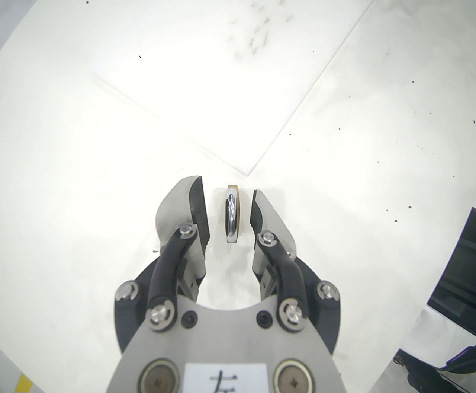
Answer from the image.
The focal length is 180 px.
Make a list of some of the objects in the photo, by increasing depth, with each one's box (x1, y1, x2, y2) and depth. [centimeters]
- round silver metal object: [139, 359, 180, 393]; 4.6 cm
- round silver metal object: [273, 359, 313, 393]; 4.6 cm
- round silver metal object: [145, 300, 175, 332]; 5.8 cm
- round silver metal object: [279, 298, 306, 332]; 5.8 cm
- round silver metal object: [115, 281, 139, 301]; 7.1 cm
- round silver metal object: [317, 281, 340, 301]; 7.2 cm
- round silver metal object: [258, 230, 277, 247]; 9.0 cm
- white sheet: [92, 0, 370, 175]; 17.0 cm

